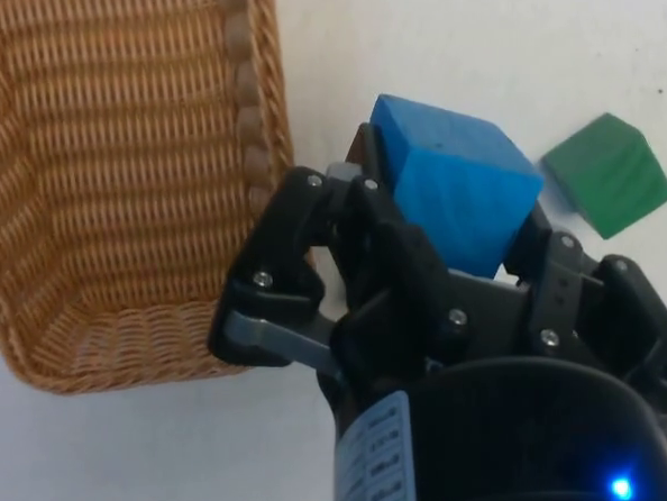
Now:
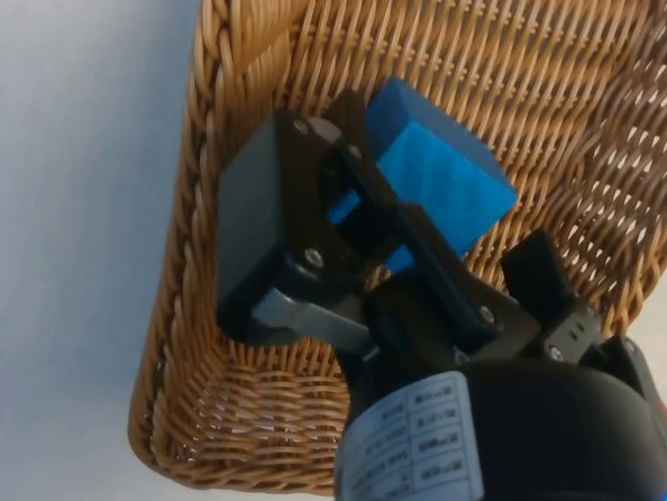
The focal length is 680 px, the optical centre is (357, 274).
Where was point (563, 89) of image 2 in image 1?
[193, 39]
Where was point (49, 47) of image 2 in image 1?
out of view
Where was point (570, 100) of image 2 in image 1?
[203, 45]
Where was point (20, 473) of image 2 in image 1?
[14, 446]
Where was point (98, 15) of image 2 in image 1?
out of view
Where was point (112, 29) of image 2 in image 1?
out of view
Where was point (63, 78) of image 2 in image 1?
out of view
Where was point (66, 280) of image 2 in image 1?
out of view
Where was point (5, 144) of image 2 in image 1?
out of view
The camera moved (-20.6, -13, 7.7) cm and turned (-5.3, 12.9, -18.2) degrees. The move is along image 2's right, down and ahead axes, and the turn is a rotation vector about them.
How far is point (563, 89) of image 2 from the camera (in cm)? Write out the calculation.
In image 1: (193, 39)
Lens distortion: small
Without the rotation = (193, 39) rotated by (5.3, -12.9, 18.2) degrees = (116, -124)
Disparity in x = 116 - 563 = -447 px
Pixels from centre = 116 - 357 = -241 px
Depth = (focal length * move right - pixels from centre * move ahead) / disparity = (680 * (-20.6) - (-241) * 7.7) / (-447) = (-14008 - (-1855.7)) / (-447) = -12152.3 / (-447) = 27.2 cm
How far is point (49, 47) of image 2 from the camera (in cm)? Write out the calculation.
In image 1: out of view, so can't triangulate
Estimated depth: about 26.0 cm
